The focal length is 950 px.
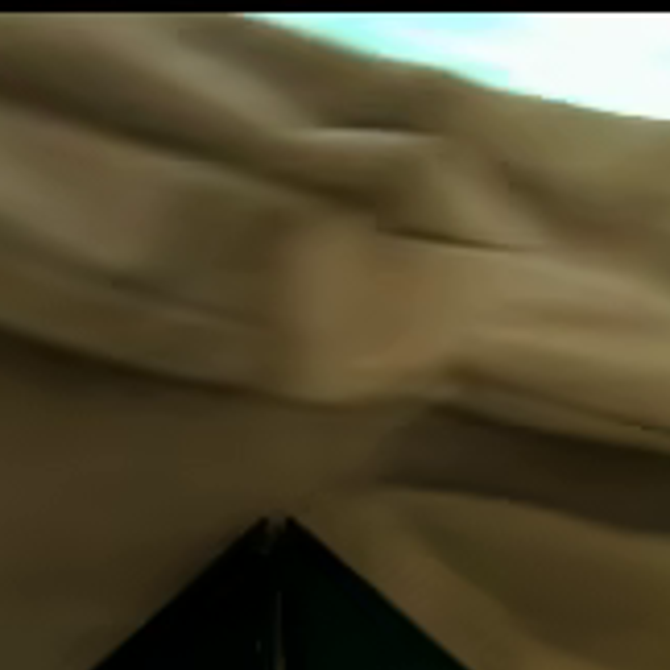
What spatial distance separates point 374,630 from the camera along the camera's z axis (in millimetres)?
117

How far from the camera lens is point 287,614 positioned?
5.43 inches

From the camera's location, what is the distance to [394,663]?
10.9 centimetres

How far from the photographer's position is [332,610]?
4.83 inches

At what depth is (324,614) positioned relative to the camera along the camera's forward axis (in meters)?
0.122

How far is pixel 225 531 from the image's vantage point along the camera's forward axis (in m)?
0.173

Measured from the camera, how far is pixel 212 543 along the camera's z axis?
6.77 inches
